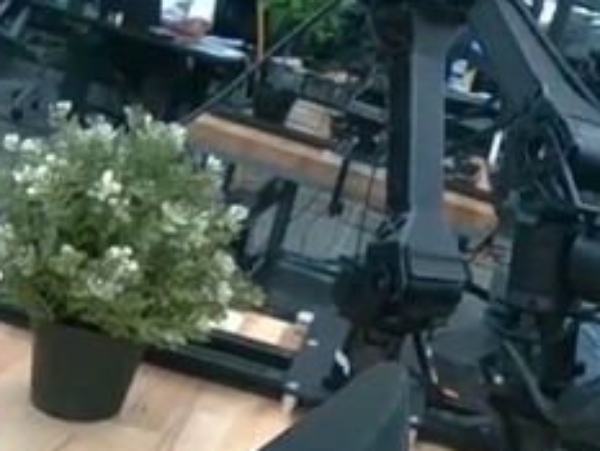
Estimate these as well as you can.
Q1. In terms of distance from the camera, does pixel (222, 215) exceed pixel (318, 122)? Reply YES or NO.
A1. NO

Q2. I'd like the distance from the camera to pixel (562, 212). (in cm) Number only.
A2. 52.8

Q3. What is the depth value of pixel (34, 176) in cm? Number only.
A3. 58.0

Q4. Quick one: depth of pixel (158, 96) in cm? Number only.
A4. 395.8

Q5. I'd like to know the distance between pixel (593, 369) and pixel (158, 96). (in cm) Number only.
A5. 357.7

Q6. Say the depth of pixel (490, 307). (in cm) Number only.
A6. 57.5

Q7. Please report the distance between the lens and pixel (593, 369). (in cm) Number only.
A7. 53.7

